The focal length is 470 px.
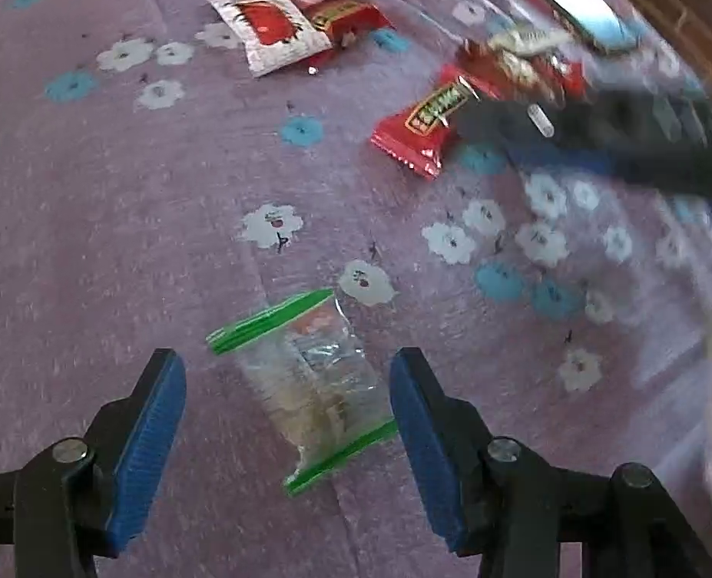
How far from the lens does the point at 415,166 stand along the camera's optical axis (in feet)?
0.61

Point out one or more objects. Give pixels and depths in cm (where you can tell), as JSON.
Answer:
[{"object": "clear green-edged snack bag", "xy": [310, 385]}, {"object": "purple flowered bench", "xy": [80, 209], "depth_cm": 14.0}]

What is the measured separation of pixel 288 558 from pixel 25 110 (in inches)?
7.52

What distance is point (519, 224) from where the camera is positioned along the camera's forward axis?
0.19 m

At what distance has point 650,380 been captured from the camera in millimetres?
173

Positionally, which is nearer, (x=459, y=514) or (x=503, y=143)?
(x=459, y=514)

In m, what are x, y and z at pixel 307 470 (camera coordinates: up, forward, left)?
(-0.051, 0.126, 0.012)

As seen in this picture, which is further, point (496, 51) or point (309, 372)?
point (496, 51)

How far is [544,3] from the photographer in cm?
31.2

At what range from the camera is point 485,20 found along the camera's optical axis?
0.26m

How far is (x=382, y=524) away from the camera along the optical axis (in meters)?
0.12

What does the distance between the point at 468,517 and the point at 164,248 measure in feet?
0.40

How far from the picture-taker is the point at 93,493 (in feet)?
0.22

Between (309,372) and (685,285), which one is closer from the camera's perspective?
(309,372)

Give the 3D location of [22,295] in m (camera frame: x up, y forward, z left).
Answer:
(-0.005, 0.122, 0.103)

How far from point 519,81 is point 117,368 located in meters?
0.22

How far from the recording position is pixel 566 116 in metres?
0.13

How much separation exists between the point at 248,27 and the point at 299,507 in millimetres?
198
